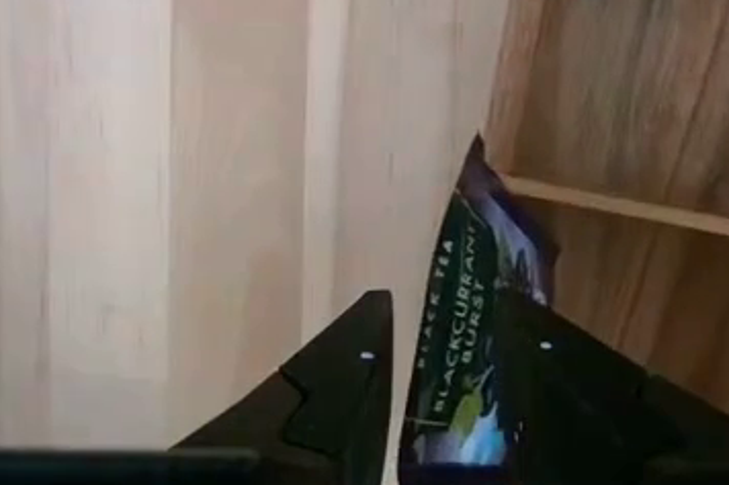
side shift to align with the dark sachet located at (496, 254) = right: 1.4 centimetres
